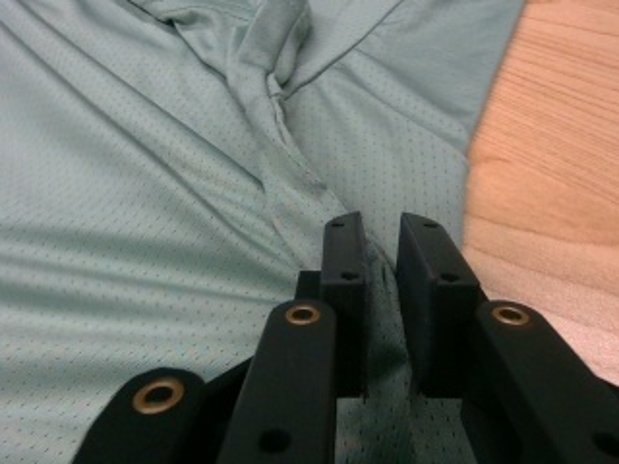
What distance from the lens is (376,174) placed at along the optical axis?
0.123 meters

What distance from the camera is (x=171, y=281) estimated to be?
10.6 centimetres

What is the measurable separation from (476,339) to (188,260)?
0.235ft

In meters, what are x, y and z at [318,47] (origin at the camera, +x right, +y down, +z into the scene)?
(0.004, -0.074, 0.169)

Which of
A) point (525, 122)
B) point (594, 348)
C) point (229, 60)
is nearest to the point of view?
point (594, 348)

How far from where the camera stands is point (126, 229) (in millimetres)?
116

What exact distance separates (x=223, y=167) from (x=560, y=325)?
0.341ft

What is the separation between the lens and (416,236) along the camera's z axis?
0.284 ft

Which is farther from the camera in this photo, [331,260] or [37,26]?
[37,26]

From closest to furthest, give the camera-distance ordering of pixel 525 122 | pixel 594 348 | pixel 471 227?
pixel 594 348 → pixel 471 227 → pixel 525 122

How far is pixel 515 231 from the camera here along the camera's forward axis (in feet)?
0.397

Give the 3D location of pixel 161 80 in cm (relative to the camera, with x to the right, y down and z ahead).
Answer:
(-5.7, -5.9, 16.7)

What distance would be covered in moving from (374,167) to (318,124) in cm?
3.0

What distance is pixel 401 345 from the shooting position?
0.293ft

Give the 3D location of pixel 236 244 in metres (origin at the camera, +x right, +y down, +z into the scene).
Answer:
(-0.018, 0.003, 0.109)

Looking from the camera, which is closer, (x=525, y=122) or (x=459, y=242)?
(x=459, y=242)

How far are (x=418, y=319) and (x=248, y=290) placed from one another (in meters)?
0.041

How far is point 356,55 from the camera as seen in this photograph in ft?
0.538

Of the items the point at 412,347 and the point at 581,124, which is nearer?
the point at 412,347

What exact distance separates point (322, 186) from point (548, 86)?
0.101 m

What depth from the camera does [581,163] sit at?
132 millimetres

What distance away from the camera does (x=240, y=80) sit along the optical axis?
156mm

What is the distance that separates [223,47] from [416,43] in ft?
0.256
